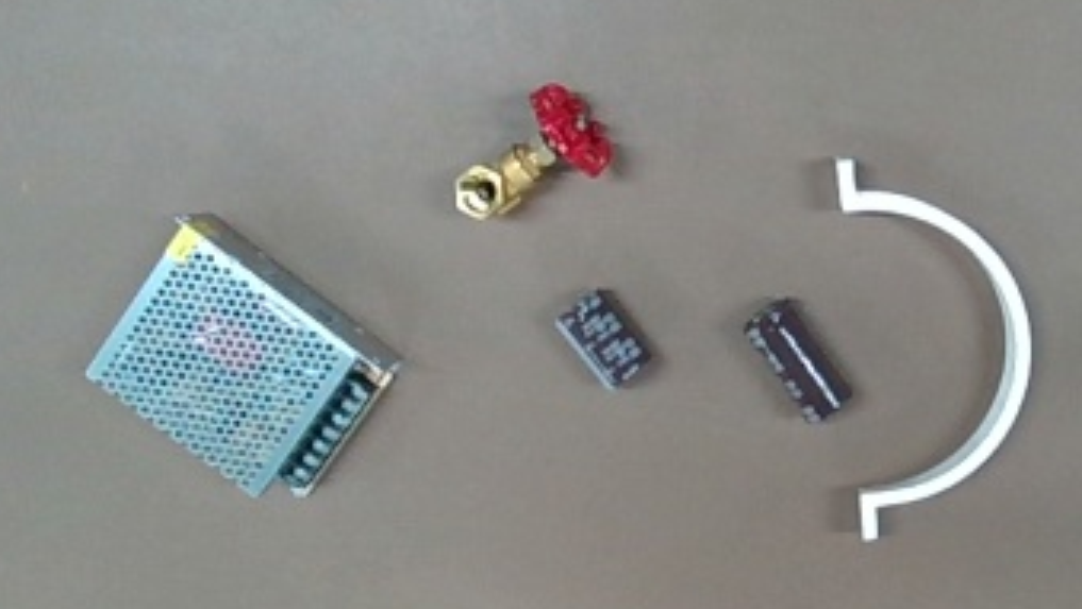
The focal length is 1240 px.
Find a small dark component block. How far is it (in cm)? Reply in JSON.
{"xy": [780, 330], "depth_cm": 62.7}
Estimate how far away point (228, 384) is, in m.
0.637
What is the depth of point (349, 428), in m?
0.658
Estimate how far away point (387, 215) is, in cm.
65.0
